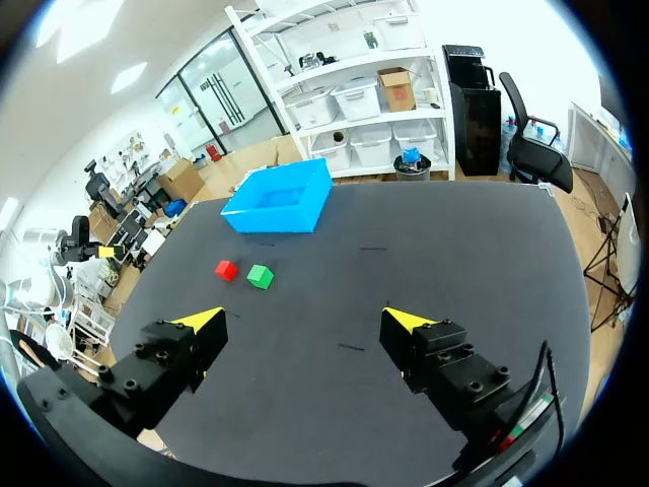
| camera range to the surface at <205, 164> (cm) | 416.9 |
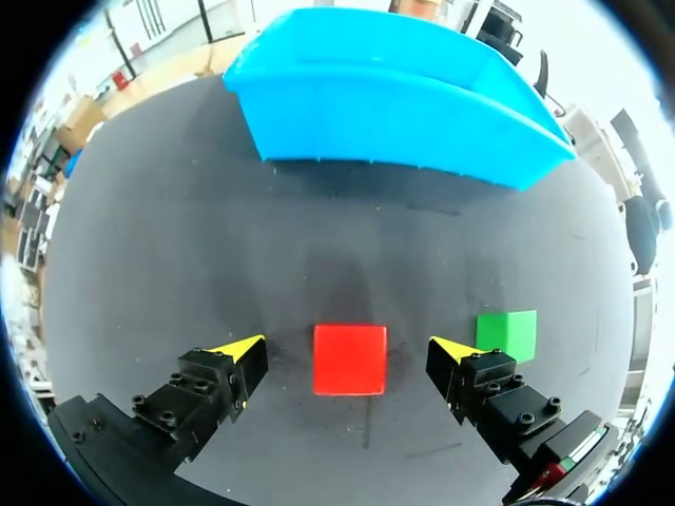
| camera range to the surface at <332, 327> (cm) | 8.5 |
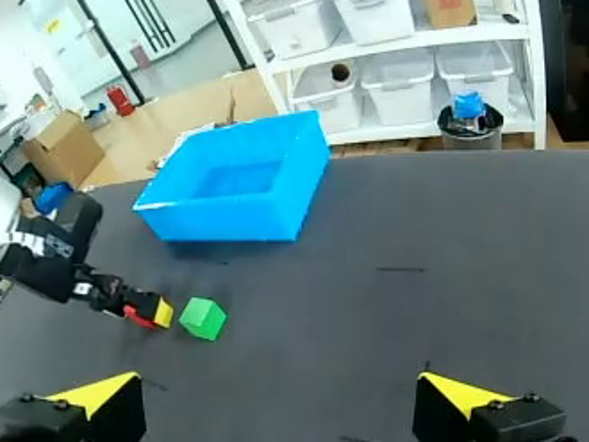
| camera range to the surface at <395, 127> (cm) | 155.5 |
